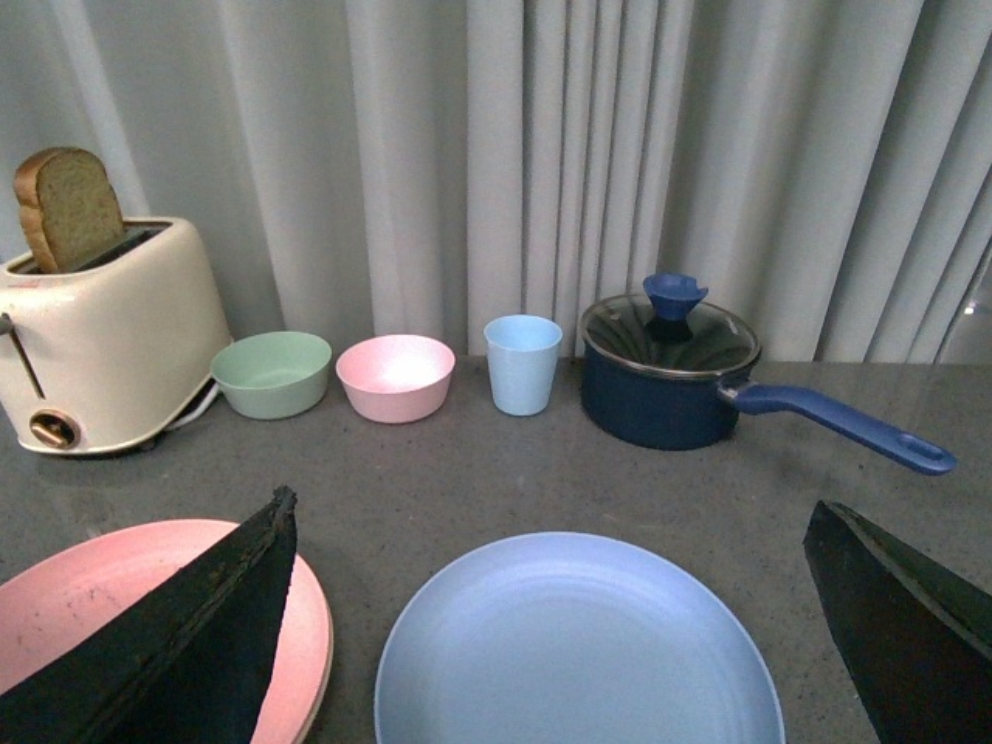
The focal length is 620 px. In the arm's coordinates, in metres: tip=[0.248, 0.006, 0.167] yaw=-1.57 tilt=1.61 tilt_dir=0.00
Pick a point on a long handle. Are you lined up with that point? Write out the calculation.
Long handle: at (845, 427)
Going straight down, the gripper lands: below the image
Offset right in the image ≈ 0.244 m
Offset up in the image ≈ 0.304 m
Image right, in the arm's axes = (cos(yaw), sin(yaw)) = (cos(-1.57), sin(-1.57)) = (0.001, -1.000)
Image up, in the arm's axes = (-sin(yaw), cos(yaw)) = (1.000, 0.001)
Move = offset right × image right + offset up × image up = 0.244 × (0.001, -1.000) + 0.304 × (1.000, 0.001) = (0.304, -0.244) m
New position = tip + move = (0.248, 0.006) + (0.304, -0.244) = (0.552, -0.238) m
Length of the move = √(0.304² + (-0.244)²) = 0.390 m
Lined up (within 0.02 m)? 0.390 ≥ 0.02, so no
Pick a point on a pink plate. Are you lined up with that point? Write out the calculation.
Pink plate: at (93, 595)
Going straight down, the gripper lands: below the image
Offset right in the image ≈ -0.278 m
Offset up in the image ≈ 0.210 m
Image right, in the arm's axes = (cos(yaw), sin(yaw)) = (cos(-1.57), sin(-1.57)) = (0.001, -1.000)
Image up, in the arm's axes = (-sin(yaw), cos(yaw)) = (1.000, 0.001)
Move = offset right × image right + offset up × image up = -0.278 × (0.001, -1.000) + 0.210 × (1.000, 0.001) = (0.210, 0.278) m
New position = tip + move = (0.248, 0.006) + (0.210, 0.278) = (0.458, 0.284) m
Length of the move = √(0.210² + 0.278²) = 0.348 m
Lined up (within 0.02 m)? 0.348 ≥ 0.02, so no
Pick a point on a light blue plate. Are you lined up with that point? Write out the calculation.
Light blue plate: at (575, 653)
Going straight down, the gripper lands: below the image
Offset right in the image ≈ 0.035 m
Offset up in the image ≈ 0.183 m
Image right, in the arm's axes = (cos(yaw), sin(yaw)) = (cos(-1.57), sin(-1.57)) = (0.001, -1.000)
Image up, in the arm's axes = (-sin(yaw), cos(yaw)) = (1.000, 0.001)
Move = offset right × image right + offset up × image up = 0.035 × (0.001, -1.000) + 0.183 × (1.000, 0.001) = (0.183, -0.035) m
New position = tip + move = (0.248, 0.006) + (0.183, -0.035) = (0.431, -0.029) m
Length of the move = √(0.183² + (-0.035)²) = 0.186 m
Lined up (within 0.02 m)? 0.186 ≥ 0.02, so no
